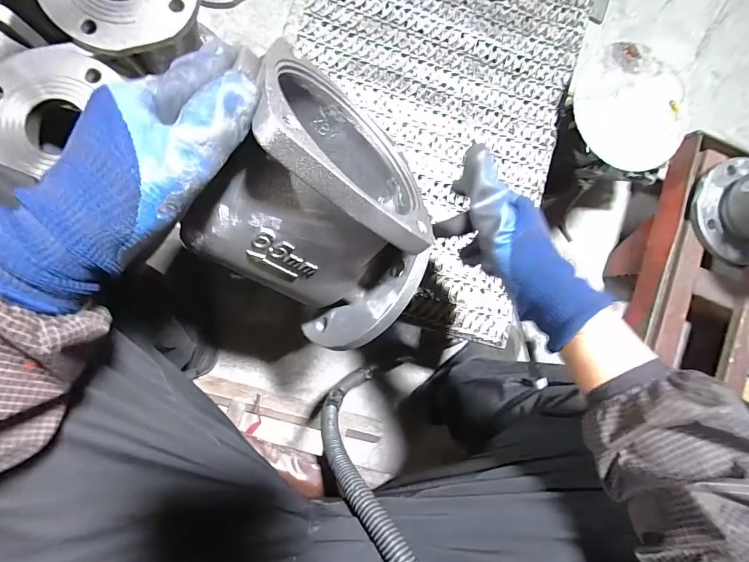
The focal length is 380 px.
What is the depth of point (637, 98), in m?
0.498
